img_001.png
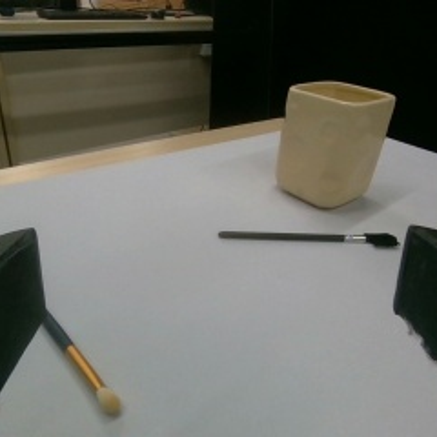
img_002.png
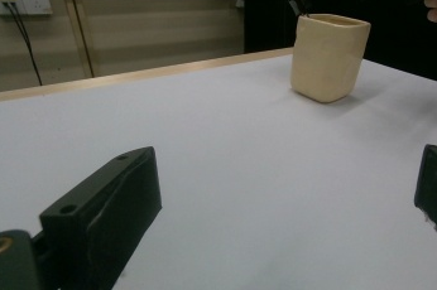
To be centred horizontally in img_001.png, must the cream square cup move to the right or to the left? left
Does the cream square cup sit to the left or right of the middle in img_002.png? right
